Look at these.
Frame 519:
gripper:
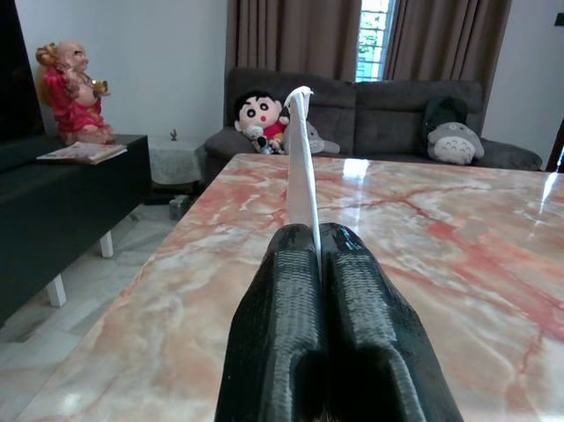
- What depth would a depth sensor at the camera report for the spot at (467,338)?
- ~29.5cm
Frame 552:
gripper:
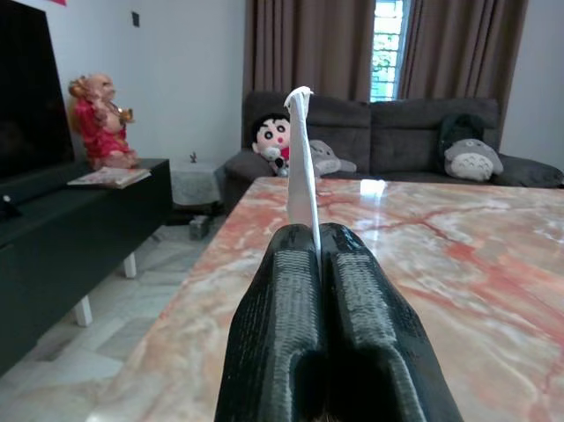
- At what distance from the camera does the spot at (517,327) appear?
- ~34.8cm
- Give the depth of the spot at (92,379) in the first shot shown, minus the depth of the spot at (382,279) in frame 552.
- 17.3cm
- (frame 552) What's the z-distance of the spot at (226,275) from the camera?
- ~43.5cm
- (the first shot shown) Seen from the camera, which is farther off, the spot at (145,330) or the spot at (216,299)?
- the spot at (216,299)
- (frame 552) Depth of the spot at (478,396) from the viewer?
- ~26.8cm
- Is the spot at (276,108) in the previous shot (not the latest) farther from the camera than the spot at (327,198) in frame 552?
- yes
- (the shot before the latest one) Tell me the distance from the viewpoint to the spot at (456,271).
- ~39.5cm
